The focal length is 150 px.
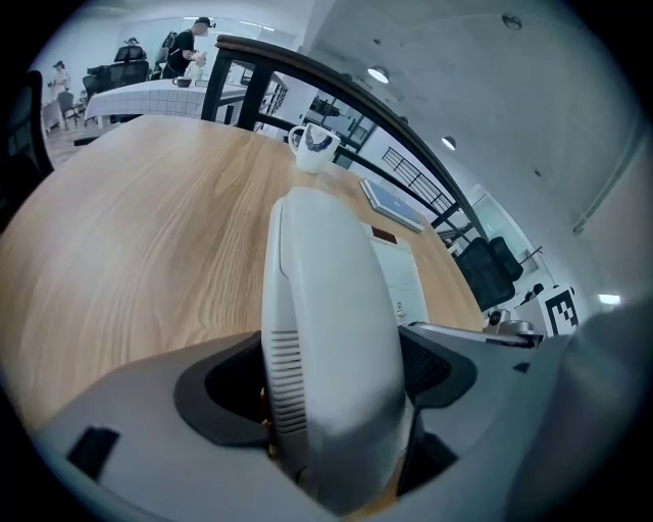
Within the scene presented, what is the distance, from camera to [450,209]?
0.973 meters

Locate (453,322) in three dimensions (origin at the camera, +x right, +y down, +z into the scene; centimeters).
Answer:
(28.1, 14.5, 27.3)

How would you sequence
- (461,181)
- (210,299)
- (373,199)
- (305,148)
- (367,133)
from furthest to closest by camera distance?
(367,133), (461,181), (373,199), (305,148), (210,299)

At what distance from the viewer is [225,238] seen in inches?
5.66

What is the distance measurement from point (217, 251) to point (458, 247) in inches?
62.64

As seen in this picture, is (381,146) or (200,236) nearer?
(200,236)

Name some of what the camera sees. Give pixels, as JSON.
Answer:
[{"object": "handset", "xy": [328, 327]}]

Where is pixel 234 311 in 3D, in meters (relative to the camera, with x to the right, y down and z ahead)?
(-0.078, 0.044, 0.113)

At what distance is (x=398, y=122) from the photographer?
45.2cm

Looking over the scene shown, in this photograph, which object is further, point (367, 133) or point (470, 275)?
point (367, 133)

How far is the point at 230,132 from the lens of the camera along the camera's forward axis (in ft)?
0.896

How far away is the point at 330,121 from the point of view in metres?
4.430

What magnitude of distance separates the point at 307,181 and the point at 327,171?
11.7cm

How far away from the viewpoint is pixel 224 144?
235 mm

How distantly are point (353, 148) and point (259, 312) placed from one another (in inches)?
264.87

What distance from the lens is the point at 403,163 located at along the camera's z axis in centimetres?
492.4

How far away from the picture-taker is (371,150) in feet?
16.692

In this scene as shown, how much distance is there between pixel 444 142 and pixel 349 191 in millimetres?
5813
